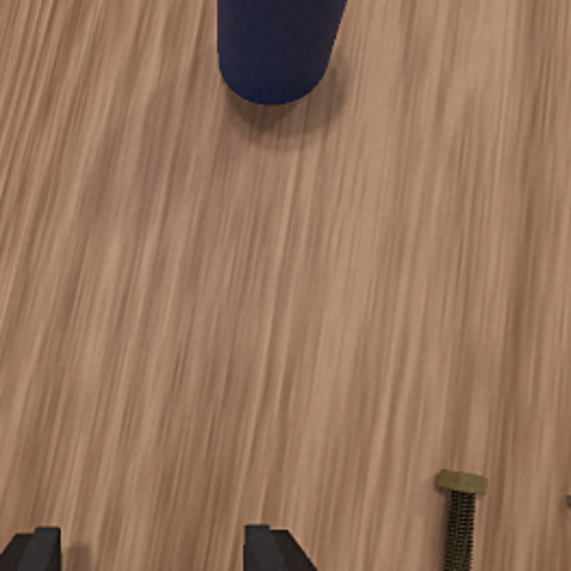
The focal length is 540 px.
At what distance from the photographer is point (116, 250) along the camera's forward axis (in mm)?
144

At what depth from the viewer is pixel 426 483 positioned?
13.9cm

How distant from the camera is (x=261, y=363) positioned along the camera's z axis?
141 mm

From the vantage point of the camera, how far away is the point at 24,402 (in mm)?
132

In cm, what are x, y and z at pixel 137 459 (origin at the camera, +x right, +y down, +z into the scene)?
(-3.7, 4.5, 13.2)

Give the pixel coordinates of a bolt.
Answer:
(461, 526)

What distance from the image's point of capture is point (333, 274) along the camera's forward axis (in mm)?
149

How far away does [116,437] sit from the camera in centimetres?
13.2

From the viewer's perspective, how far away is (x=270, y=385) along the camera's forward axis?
140mm

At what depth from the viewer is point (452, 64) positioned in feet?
0.546
